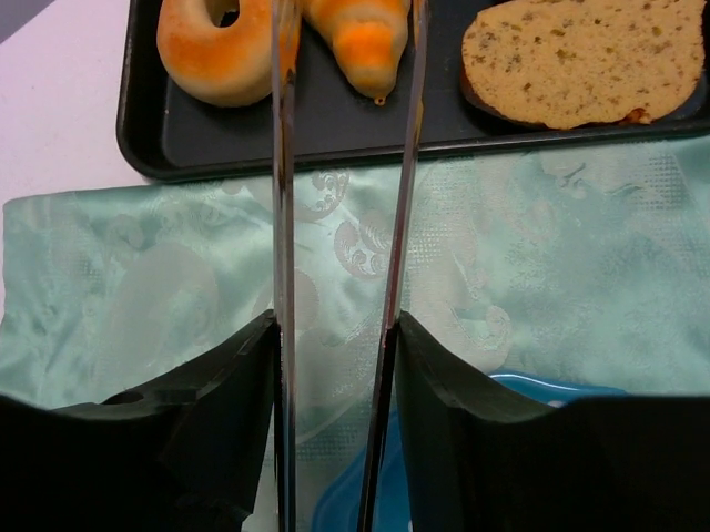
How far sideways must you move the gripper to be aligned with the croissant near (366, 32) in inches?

Should be 0.4 inches to the right.

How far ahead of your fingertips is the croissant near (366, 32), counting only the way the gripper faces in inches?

6.3 inches or so.

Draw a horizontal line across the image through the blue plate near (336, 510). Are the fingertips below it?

Nope.

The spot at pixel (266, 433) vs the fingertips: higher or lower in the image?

In the image, the spot at pixel (266, 433) appears lower than the fingertips.

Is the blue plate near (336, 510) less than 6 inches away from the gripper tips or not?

yep

